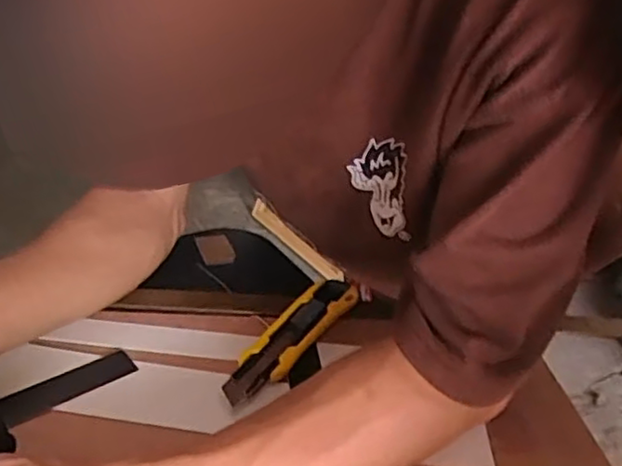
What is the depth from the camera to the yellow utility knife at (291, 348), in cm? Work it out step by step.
Edges: (346, 281), (228, 402)
Real size across the view: about 12.3 cm
Size in the image = sqrt((346 - 228)^2 + (402 - 281)^2) = 169 px
Focal length: about 670 px
Depth = focal length * real size / size in the image = 670 * 12.3 / 169 = 48.8 cm
